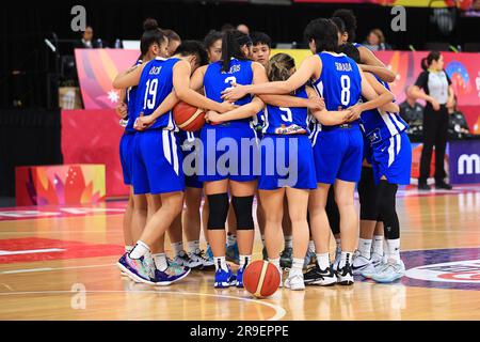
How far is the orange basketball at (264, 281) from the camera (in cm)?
1210.0
